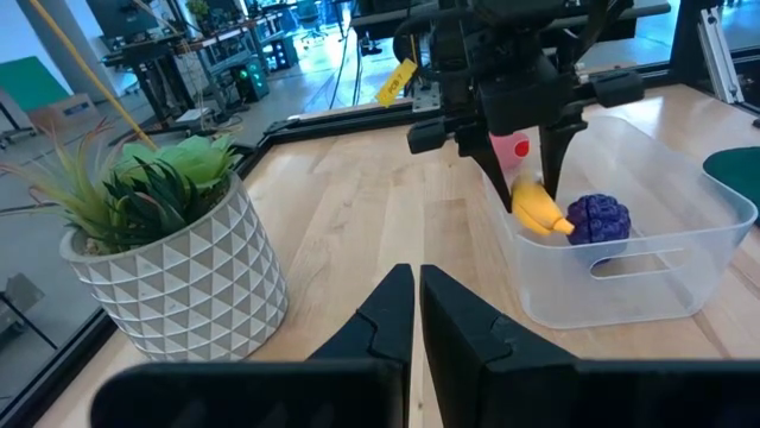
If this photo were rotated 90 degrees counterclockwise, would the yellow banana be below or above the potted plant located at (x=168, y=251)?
above

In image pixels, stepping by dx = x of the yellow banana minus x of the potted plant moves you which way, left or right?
right

